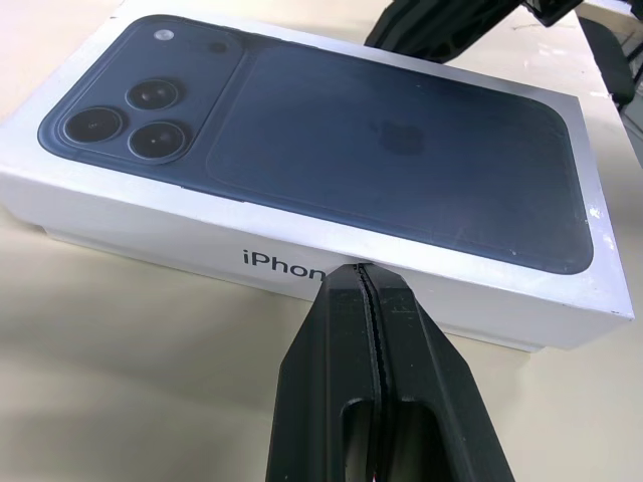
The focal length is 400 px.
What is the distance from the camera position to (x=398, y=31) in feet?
0.502

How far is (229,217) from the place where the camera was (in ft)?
0.306

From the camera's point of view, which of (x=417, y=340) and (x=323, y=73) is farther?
(x=323, y=73)

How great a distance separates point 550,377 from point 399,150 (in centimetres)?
8.1

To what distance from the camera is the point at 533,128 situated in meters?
0.132

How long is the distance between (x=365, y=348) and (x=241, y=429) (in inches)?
2.12

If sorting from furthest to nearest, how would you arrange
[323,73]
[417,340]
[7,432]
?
1. [323,73]
2. [7,432]
3. [417,340]

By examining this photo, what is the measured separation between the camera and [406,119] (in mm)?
125

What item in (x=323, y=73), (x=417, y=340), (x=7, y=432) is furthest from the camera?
(x=323, y=73)

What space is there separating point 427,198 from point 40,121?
10.9cm

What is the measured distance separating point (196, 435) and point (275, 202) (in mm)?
61

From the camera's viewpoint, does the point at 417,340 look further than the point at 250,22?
No

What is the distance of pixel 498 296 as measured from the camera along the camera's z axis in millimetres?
97

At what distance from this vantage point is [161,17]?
0.459ft

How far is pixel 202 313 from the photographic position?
4.46 inches

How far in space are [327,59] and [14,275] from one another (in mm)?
120

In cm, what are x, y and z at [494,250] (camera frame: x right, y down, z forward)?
(4.4, 0.2, 10.1)

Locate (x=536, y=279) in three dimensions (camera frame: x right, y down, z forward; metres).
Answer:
(0.053, 0.009, 0.098)

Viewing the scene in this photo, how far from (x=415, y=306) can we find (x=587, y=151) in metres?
0.103

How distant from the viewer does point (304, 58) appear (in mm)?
137

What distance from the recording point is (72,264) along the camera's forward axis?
0.385 ft

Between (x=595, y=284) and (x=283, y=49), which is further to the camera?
(x=283, y=49)

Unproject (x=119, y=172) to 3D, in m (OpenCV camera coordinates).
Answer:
(-0.051, -0.018, 0.098)
